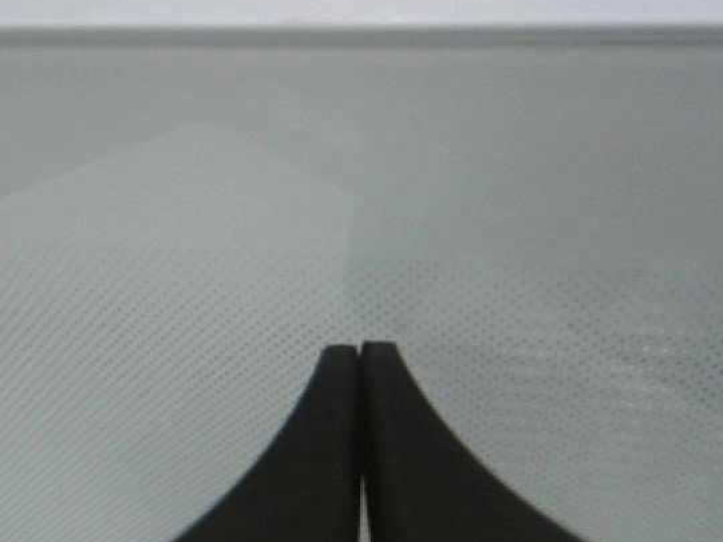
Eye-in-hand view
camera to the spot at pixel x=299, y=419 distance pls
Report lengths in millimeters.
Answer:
approximately 92 millimeters
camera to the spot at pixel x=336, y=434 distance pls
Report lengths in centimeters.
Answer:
approximately 8.9 centimeters
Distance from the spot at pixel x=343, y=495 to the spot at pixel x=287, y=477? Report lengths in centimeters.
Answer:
approximately 0.8 centimeters
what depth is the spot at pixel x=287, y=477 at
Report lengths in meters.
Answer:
approximately 0.079 meters
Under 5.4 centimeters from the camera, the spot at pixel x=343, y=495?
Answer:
no
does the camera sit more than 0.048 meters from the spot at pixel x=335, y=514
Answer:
yes
